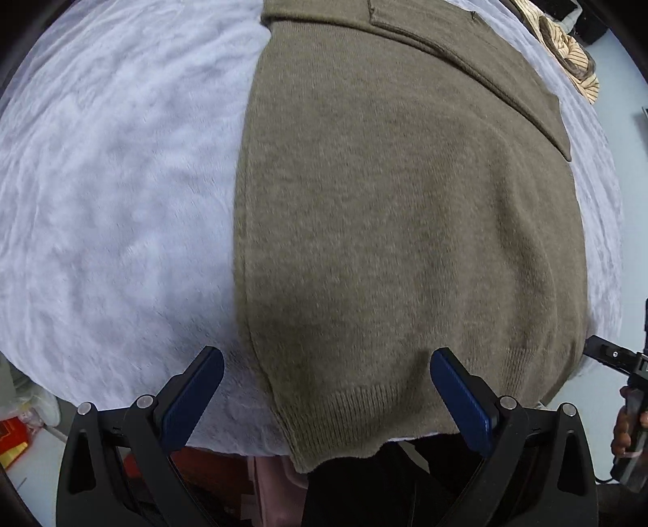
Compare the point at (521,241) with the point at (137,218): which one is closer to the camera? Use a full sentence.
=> Of the point at (521,241) and the point at (137,218), the lower depth value goes to the point at (137,218).
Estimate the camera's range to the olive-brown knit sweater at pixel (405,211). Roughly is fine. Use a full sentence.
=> The olive-brown knit sweater at pixel (405,211) lies at roughly 13 centimetres from the camera.
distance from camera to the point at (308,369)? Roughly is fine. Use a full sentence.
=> The range from the camera to the point at (308,369) is 12 centimetres.
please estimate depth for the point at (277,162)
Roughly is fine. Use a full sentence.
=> Looking through the camera, the point at (277,162) is about 12 centimetres away.
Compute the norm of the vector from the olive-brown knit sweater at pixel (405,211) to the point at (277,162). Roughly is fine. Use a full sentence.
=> The olive-brown knit sweater at pixel (405,211) and the point at (277,162) sit about 7 centimetres from each other.
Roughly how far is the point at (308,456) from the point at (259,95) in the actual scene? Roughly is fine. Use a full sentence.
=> The straight-line distance between the point at (308,456) and the point at (259,95) is 21 centimetres.
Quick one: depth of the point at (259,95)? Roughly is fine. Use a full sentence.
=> Seen from the camera, the point at (259,95) lies at a depth of 12 centimetres.
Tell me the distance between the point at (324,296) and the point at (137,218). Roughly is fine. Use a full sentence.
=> The actual distance between the point at (324,296) and the point at (137,218) is close to 11 centimetres.
